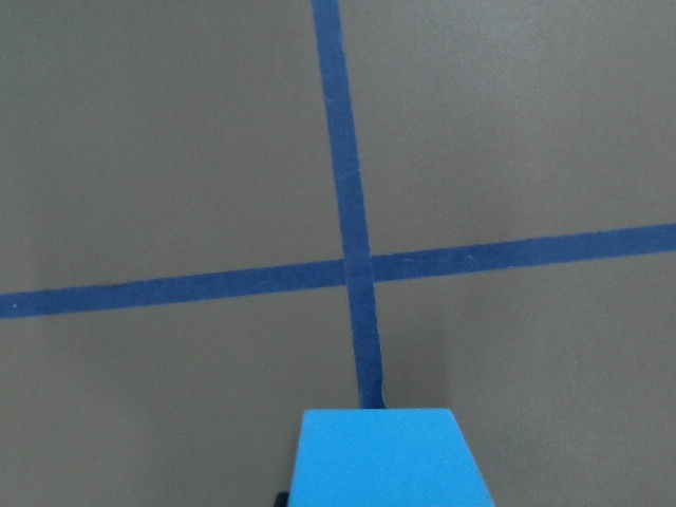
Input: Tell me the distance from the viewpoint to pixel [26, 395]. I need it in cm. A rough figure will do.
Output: I'd estimate 19 cm.
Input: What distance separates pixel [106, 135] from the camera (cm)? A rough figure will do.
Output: 19 cm from the camera.
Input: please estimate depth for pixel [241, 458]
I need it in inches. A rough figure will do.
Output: Its depth is about 7 in.
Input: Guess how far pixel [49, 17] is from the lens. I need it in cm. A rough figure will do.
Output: 19 cm or so.
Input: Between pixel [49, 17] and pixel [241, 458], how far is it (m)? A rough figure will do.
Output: 0.19 m
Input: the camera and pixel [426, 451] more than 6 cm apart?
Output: yes
